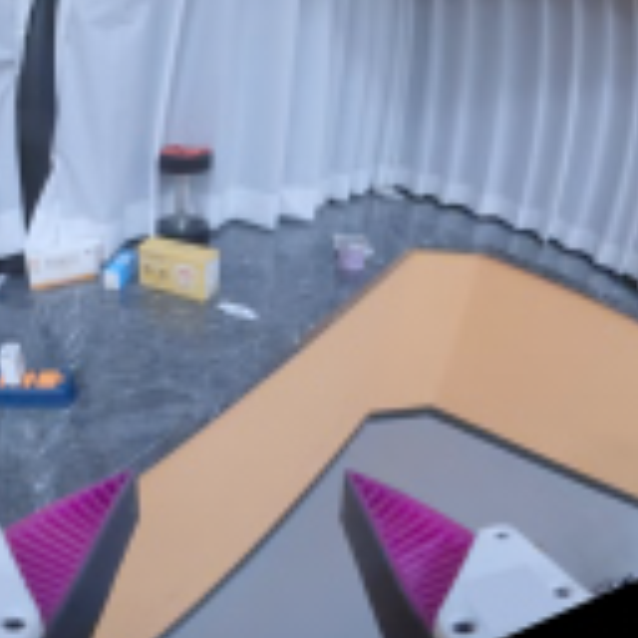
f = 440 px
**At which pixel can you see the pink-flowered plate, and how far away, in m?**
not visible

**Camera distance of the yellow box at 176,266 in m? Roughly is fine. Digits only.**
0.90

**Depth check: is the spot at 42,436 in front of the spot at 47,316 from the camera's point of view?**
yes

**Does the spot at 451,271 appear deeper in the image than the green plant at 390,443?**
not found

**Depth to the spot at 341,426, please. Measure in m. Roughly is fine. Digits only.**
1.57

